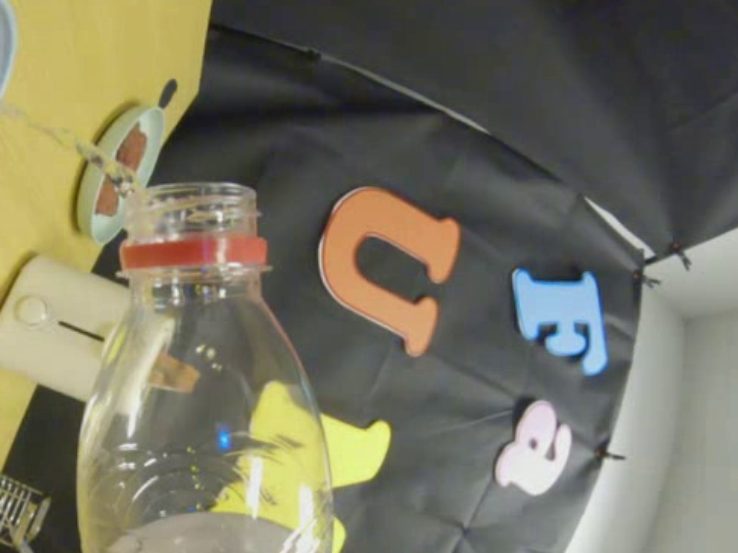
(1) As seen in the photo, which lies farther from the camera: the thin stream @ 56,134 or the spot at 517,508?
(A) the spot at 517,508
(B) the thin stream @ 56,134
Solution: (A) the spot at 517,508
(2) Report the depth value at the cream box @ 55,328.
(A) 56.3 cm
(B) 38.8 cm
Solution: (B) 38.8 cm
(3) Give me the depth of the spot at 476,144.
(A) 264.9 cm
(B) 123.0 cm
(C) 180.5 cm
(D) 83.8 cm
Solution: (B) 123.0 cm
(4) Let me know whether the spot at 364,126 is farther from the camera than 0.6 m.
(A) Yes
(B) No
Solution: (A) Yes
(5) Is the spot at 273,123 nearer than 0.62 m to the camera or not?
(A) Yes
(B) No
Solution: (B) No
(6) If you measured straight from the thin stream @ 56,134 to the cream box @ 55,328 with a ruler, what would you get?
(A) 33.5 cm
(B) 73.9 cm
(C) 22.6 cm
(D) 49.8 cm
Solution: (C) 22.6 cm
